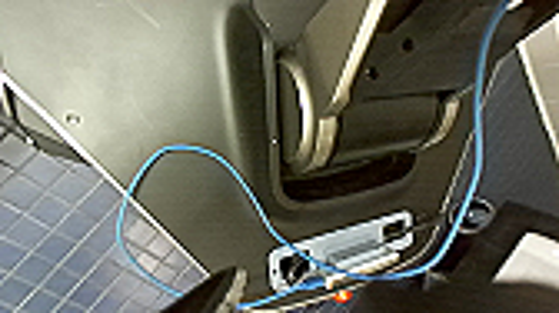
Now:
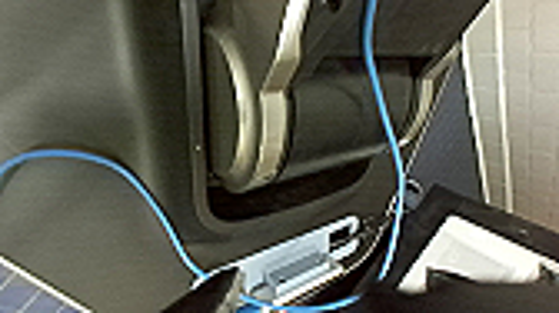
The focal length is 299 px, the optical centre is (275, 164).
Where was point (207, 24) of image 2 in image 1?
[281, 57]
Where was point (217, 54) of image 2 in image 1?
[287, 73]
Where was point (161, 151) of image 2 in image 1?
[247, 146]
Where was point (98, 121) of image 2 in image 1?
[207, 126]
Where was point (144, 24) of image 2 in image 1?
[238, 60]
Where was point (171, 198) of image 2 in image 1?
[254, 181]
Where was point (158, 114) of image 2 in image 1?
[245, 120]
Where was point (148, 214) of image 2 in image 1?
[237, 194]
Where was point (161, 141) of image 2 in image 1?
[247, 139]
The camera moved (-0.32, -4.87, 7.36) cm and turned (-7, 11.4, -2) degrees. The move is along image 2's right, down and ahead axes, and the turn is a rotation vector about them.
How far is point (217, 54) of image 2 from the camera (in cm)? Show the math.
Same point in image 1: (287, 73)
Lens distortion: small
Corrected for the turn = (287, 73) rotated by (7, -11.4, 2) degrees = (230, 29)
Parallax in y = 29 − 54 = -25 px
Pixels from centre = 29 − 164 = -135 px
Depth = (focal length × move down − pixels from centre × move ahead) / parallax = (299 × (-4.87) − (-135) × 7.36) / (-25) = (-1456.13 − (-993.6)) / (-25) = -462.53 / (-25) = 18.5 cm
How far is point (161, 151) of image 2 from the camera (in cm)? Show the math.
Same point in image 1: (247, 146)
Lens distortion: small
Corrected for the turn = (247, 146) rotated by (7, -11.4, 2) degrees = (185, 105)
Parallax in y = 105 − 151 = -46 px
Pixels from centre = 105 − 164 = -59 px
Depth = (focal length × move down − pixels from centre × move ahead) / parallax = (299 × (-4.87) − (-59) × 7.36) / (-46) = (-1456.13 − (-434.24)) / (-46) = -1021.89 / (-46) = 22.2 cm
